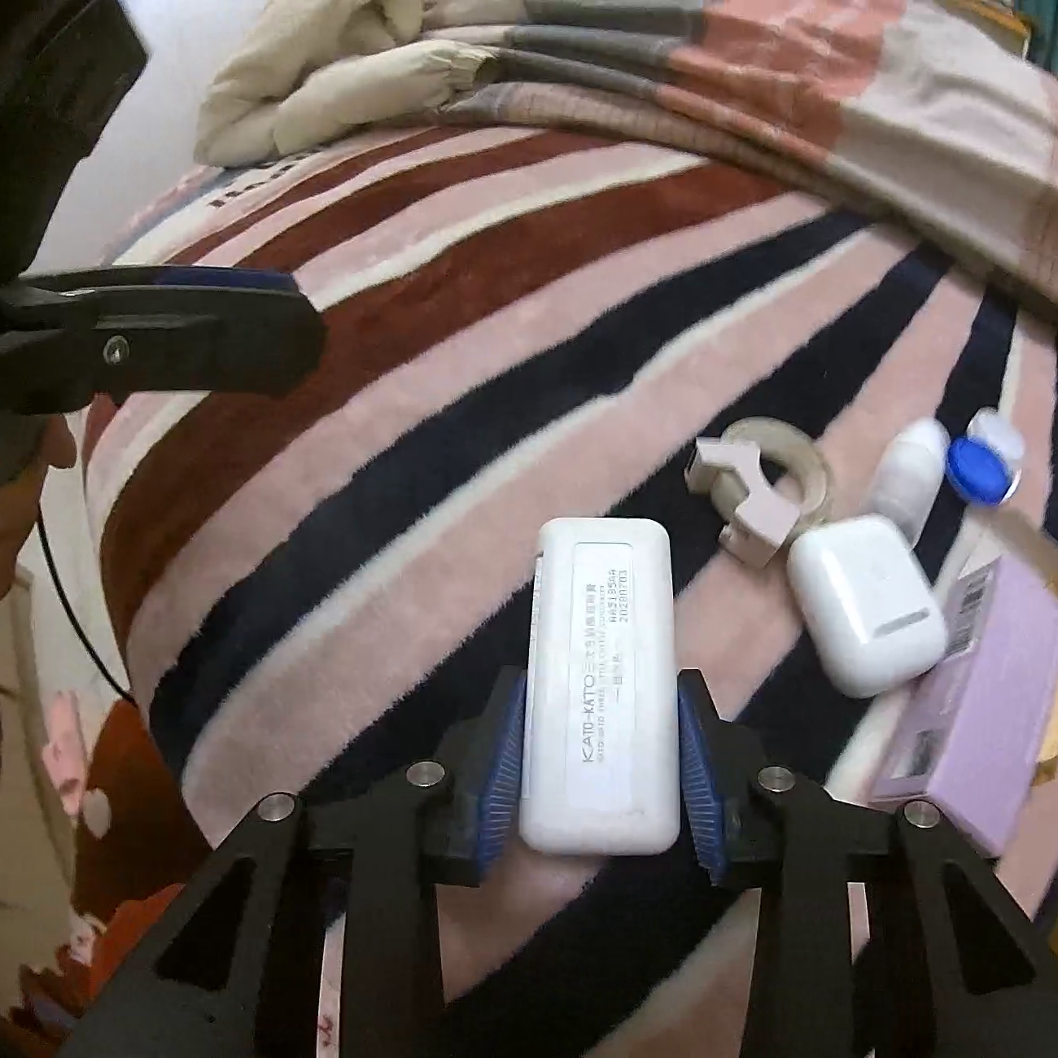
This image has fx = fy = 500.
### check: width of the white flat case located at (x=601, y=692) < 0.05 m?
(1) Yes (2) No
(1) Yes

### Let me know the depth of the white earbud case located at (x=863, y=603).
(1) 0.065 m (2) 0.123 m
(2) 0.123 m

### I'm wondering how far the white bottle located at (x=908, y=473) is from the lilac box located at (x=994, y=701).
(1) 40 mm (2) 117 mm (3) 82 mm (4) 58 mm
(3) 82 mm

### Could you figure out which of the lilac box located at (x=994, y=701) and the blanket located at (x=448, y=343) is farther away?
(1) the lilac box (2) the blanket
(2) the blanket

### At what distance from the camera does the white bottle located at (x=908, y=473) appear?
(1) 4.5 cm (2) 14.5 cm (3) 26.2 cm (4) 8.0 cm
(2) 14.5 cm

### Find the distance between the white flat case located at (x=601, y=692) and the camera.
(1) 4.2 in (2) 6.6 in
(1) 4.2 in

